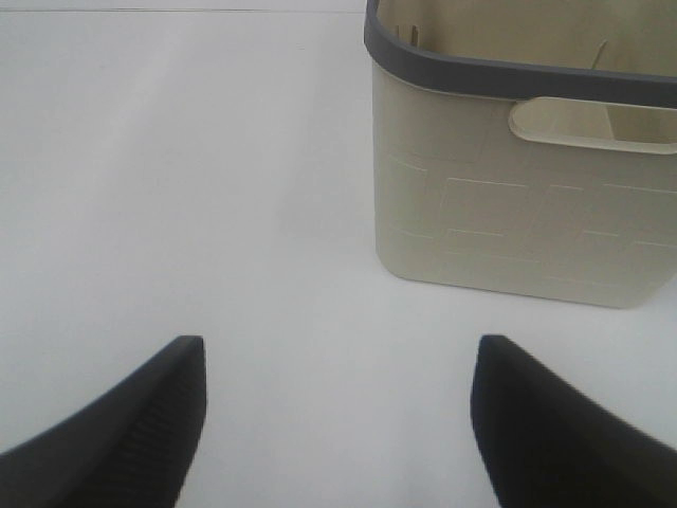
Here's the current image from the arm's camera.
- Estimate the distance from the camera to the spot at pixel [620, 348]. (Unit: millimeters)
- about 380 millimeters
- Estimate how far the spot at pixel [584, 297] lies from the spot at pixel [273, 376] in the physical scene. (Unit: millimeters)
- about 235 millimeters
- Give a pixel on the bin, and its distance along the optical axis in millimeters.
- [508, 211], 326 millimeters
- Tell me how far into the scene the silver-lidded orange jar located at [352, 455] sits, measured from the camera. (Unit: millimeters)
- No silver-lidded orange jar in view, so I can't say.
